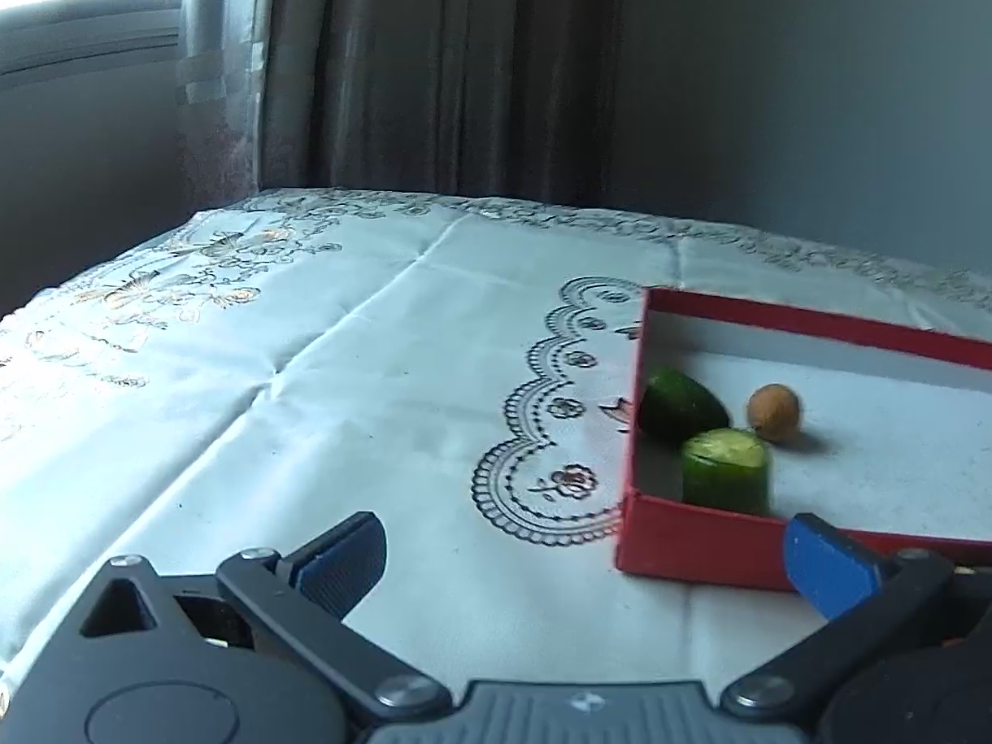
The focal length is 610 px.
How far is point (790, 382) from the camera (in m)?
0.317
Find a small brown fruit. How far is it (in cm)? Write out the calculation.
Position in the image: (775, 412)
Endpoints: (773, 383), (773, 443)
Apparent size = 443 - 383 = 60 px
Actual size ~ 2.7 cm
Distance from the camera = focal length * actual size / apparent size = 610 * 2.7 / 60 = 27.4 cm
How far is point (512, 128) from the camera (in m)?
1.120
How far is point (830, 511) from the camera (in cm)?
22.5
